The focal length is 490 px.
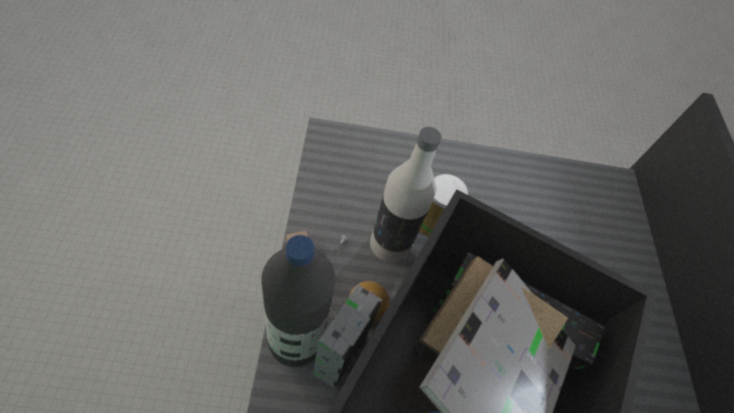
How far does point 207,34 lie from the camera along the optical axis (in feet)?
7.604

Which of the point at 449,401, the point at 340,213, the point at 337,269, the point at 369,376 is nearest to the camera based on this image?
the point at 449,401

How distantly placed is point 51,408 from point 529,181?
144.1cm

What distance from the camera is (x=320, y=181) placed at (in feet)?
3.104

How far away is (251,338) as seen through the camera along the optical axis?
1571mm

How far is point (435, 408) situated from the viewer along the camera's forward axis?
0.742 metres

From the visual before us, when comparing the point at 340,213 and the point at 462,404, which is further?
the point at 340,213

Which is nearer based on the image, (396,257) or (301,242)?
(301,242)

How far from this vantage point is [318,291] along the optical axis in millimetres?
553

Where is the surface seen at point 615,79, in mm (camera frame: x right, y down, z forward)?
(1309, -671, 2557)

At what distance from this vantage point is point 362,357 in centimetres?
55.2

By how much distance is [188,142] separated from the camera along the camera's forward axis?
196.0cm

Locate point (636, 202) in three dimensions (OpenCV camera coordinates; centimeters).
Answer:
(57.0, -0.8, 102.6)

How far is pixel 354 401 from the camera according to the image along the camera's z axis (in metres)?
0.731

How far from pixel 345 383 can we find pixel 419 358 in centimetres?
27.4

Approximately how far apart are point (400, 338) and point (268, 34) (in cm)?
197.7

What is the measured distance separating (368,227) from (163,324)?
3.231ft

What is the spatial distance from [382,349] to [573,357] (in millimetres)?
282

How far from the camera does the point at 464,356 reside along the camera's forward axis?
1.760 ft

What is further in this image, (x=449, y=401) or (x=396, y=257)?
(x=396, y=257)

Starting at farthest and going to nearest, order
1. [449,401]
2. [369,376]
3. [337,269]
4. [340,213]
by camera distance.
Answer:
[340,213] > [337,269] > [369,376] > [449,401]

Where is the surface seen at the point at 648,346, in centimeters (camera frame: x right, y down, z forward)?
(49.2, 24.4, 85.0)

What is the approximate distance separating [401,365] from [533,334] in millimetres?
236
